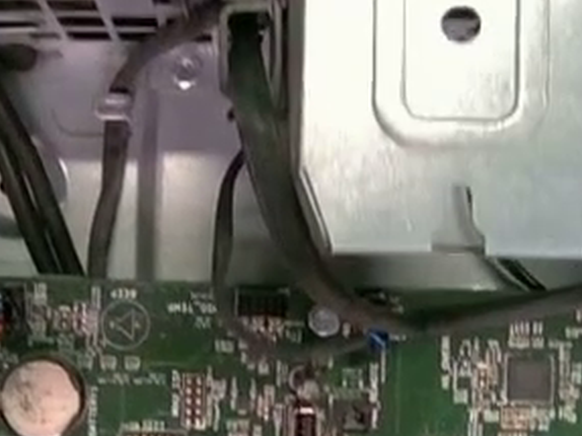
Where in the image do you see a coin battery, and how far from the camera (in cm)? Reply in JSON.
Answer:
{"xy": [39, 396], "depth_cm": 19.2}

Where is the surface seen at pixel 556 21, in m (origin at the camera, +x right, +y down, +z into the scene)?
(0.040, -0.030, 0.130)

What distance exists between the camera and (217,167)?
0.718ft

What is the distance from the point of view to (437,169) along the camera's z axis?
4.99 inches

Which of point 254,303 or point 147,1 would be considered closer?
point 147,1

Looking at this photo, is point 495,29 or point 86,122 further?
point 86,122

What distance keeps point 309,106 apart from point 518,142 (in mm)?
32

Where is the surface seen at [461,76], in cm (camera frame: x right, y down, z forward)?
(2.5, -2.2, 12.8)

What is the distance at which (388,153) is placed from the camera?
126 mm

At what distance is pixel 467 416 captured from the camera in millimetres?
210

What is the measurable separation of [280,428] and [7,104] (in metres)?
0.11

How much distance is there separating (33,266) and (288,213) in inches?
4.31

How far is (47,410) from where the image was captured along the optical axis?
19.2 cm

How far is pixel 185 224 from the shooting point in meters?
0.22

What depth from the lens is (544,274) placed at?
22.6 centimetres

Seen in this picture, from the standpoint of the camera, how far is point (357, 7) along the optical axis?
126 millimetres

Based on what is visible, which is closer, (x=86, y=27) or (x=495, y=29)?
(x=495, y=29)

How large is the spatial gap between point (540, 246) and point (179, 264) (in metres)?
0.11
